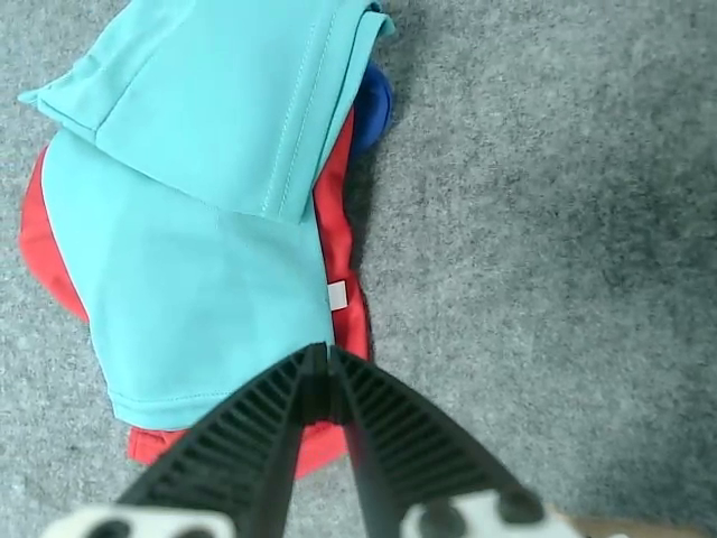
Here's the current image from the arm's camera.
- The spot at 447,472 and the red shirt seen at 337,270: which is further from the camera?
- The red shirt seen at 337,270
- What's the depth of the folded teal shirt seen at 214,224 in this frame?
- Around 22 cm
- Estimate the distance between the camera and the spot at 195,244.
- Around 22 cm
